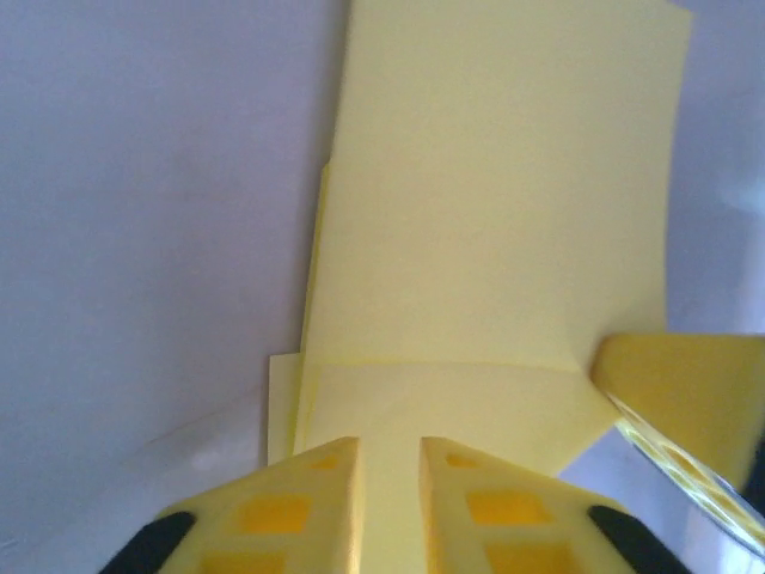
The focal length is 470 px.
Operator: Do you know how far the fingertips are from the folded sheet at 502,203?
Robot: 8.2cm
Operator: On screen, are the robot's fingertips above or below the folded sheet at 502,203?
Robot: below
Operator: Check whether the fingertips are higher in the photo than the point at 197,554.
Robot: yes
